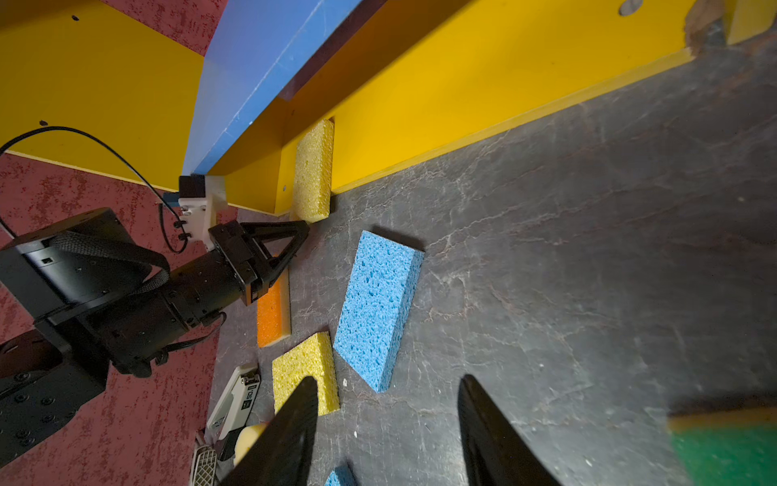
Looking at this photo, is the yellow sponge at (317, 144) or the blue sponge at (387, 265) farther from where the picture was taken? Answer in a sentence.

Of the two, the yellow sponge at (317, 144) and the blue sponge at (387, 265), the farther is the yellow sponge.

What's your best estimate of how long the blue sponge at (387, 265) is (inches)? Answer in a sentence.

At full length, the blue sponge at (387, 265) measures close to 4.7 inches.

